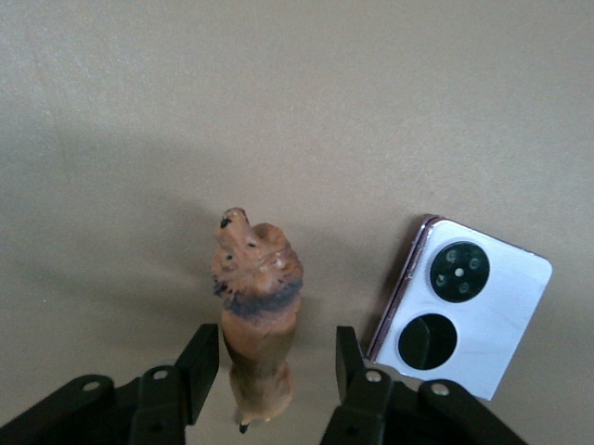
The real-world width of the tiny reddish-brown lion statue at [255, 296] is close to three centimetres.
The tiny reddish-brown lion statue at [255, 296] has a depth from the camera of twelve centimetres.
